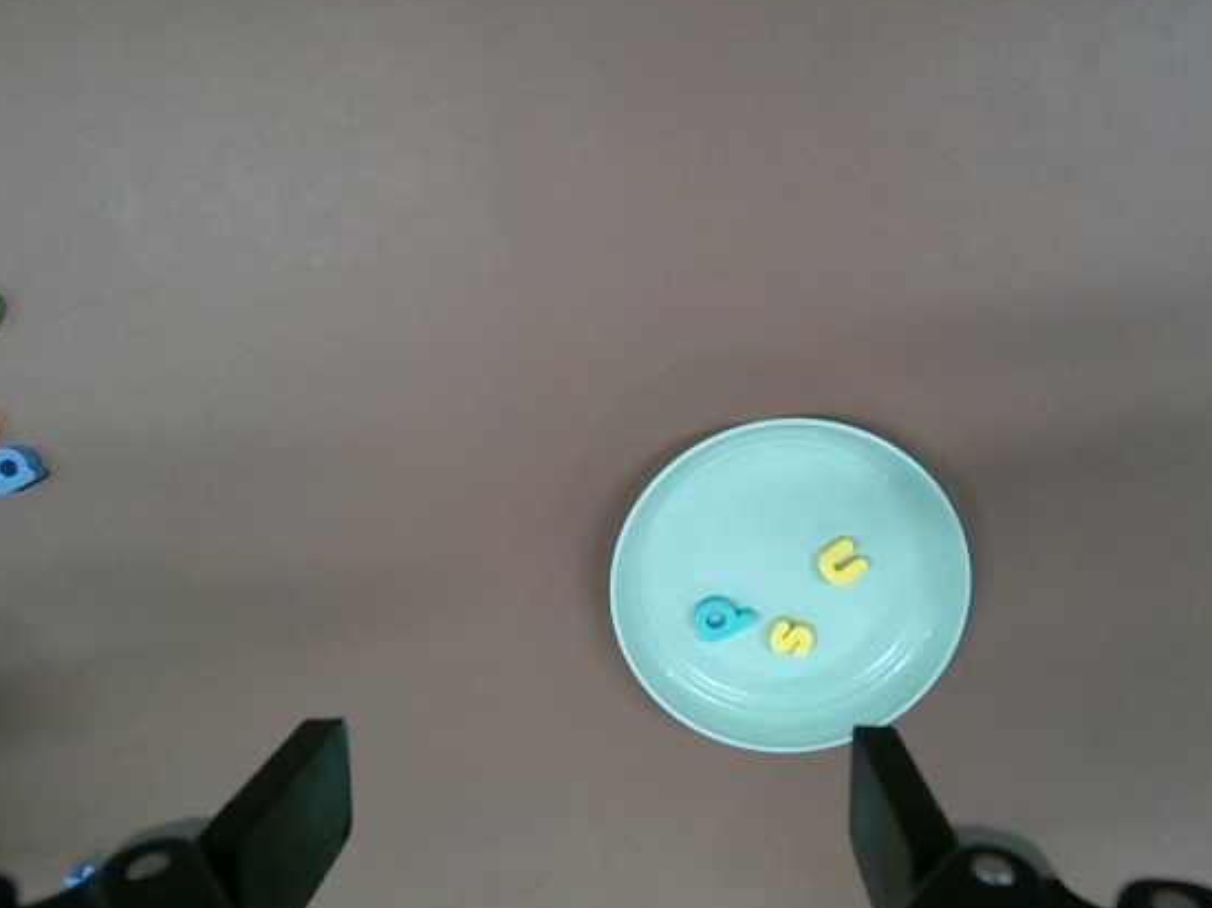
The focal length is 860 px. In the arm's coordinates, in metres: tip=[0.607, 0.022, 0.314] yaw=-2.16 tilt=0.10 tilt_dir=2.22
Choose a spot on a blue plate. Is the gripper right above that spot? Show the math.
Blue plate: at (730, 530)
Spot straight below the gripper: (657, 422)
Error right in the picture: about 0.041 m
Error up in the picture: about -0.062 m
Picture right, in the arm's axes = (cos(yaw), sin(yaw)) = (cos(-2.16), sin(-2.16)) = (-0.556, -0.831)
Picture up, in the arm's axes = (-sin(yaw), cos(yaw)) = (0.831, -0.556)
Move = error right * picture right + error up * picture up = 0.041 * (-0.556, -0.831) + (-0.062) * (0.831, -0.556) = (-0.074, 0.000) m
Goal = tip + move = (0.607, 0.022) + (-0.074, 0.000) = (0.533, 0.022) m
Length of the move = sqrt((-0.074)^2 + 0.000^2) = 0.074 m
Lined up (within 0.02 m)? 0.074 >= 0.02, so no
